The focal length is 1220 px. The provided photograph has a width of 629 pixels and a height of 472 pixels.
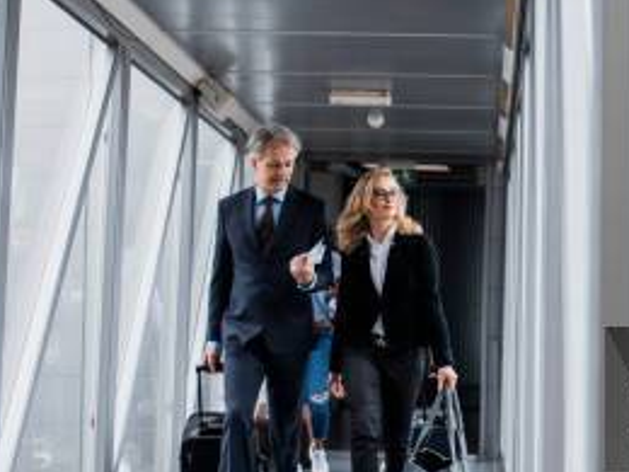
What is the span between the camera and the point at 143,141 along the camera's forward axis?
6.51 m

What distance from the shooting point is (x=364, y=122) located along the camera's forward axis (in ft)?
28.1

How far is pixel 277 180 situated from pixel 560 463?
247cm

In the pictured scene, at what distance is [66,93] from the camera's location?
17.4 feet

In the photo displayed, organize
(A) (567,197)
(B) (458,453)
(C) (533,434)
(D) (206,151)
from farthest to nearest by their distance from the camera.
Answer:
1. (D) (206,151)
2. (B) (458,453)
3. (C) (533,434)
4. (A) (567,197)

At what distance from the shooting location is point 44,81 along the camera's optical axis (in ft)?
16.3

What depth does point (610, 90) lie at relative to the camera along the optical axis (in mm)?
1460

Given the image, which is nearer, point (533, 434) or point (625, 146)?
point (625, 146)

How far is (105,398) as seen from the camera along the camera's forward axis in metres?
5.76

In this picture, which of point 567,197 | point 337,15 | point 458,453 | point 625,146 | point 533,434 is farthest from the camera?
point 337,15

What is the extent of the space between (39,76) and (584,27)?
298cm

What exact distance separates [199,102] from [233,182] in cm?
152

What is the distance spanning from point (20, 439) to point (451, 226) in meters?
7.76

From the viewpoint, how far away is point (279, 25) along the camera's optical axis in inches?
234

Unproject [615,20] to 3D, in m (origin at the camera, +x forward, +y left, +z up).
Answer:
(1.46, -0.37, 0.26)

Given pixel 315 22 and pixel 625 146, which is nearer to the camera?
pixel 625 146

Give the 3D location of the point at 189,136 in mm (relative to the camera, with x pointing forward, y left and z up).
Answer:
(7365, 726, 587)

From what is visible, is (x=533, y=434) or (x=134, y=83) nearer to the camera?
(x=533, y=434)

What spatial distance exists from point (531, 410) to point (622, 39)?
2.60 metres

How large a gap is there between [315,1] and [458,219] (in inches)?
270

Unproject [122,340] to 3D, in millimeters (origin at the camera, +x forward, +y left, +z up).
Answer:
(6369, 964, -528)

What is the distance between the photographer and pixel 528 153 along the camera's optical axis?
4.76m

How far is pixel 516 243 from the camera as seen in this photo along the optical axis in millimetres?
6450
